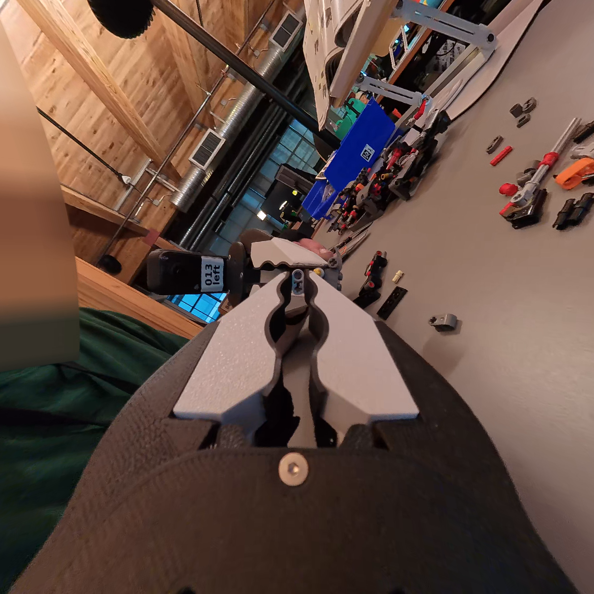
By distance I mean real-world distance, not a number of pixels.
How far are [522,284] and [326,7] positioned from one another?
520 millimetres

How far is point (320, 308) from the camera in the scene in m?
0.10

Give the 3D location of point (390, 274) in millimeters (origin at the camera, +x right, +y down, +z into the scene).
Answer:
(99, -24, 263)

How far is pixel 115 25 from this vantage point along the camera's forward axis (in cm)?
104.9

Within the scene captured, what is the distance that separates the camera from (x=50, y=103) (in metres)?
2.54

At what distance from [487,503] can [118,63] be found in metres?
4.53

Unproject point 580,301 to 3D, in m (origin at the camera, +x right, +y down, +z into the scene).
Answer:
(0.119, 0.002, 0.105)

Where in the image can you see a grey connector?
(299, 281)

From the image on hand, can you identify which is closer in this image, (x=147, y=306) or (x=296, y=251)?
(x=296, y=251)

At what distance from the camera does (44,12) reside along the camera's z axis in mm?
1852

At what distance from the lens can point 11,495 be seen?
17.5cm

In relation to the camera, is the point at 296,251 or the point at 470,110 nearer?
the point at 296,251

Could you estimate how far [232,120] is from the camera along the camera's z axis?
465.8 centimetres

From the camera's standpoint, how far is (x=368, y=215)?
1.362 ft

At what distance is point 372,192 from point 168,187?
5698mm

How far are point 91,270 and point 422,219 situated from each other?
941mm

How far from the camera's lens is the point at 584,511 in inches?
2.96

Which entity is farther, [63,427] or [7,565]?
[63,427]
